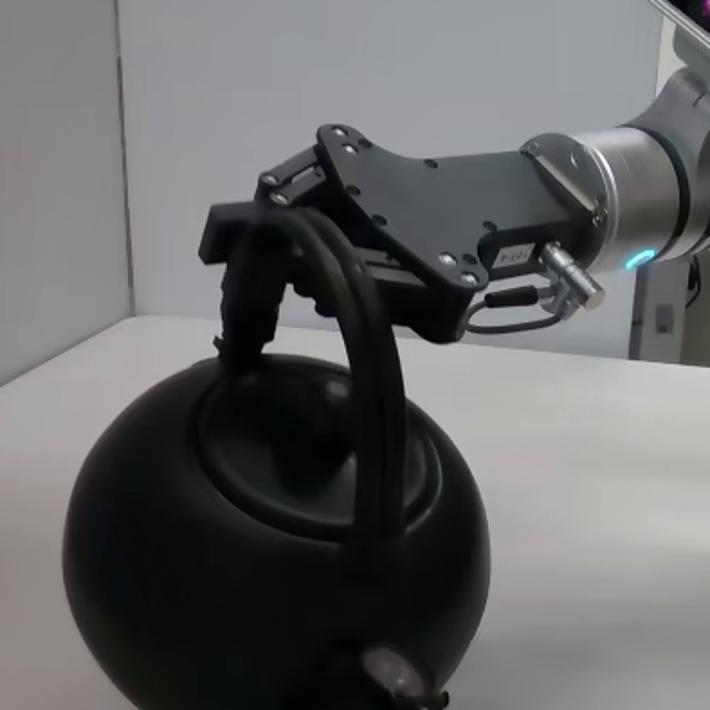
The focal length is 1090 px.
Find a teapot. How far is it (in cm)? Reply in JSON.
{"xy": [274, 554], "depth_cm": 28.6}
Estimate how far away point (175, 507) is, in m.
0.29
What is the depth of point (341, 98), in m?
0.81
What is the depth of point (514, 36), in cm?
77.7
